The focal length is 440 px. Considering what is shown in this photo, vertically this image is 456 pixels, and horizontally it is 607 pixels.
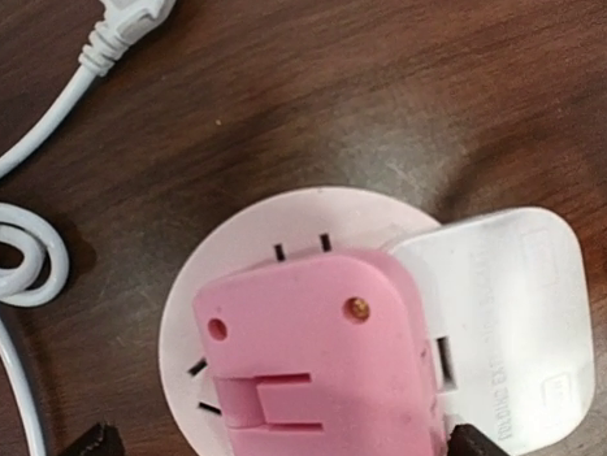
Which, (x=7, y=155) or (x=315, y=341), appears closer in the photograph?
(x=315, y=341)

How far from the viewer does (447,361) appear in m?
0.101

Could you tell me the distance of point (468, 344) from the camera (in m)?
0.098

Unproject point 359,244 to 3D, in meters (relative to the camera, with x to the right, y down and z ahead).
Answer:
(0.015, 0.005, 0.117)

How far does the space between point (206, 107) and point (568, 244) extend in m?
0.124

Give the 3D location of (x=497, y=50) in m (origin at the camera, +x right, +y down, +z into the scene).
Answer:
(0.072, -0.065, 0.142)

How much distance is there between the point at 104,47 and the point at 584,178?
0.181 meters

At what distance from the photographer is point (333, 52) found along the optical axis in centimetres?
14.6

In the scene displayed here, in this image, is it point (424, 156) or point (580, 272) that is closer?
point (580, 272)

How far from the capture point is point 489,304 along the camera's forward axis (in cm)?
9.8

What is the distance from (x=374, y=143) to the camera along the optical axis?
5.73 inches

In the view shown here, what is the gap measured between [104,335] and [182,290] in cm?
5.8

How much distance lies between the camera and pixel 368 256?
0.290ft

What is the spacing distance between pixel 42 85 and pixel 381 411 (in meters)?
0.175

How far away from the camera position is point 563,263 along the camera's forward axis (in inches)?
3.77

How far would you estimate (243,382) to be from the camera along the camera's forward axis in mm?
101

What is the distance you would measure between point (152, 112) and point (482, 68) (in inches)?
4.80

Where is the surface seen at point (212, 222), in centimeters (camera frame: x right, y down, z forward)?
(-3.2, -0.2, 15.0)

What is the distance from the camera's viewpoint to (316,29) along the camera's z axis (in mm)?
147

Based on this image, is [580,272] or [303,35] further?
[303,35]

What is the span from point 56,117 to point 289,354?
128 millimetres
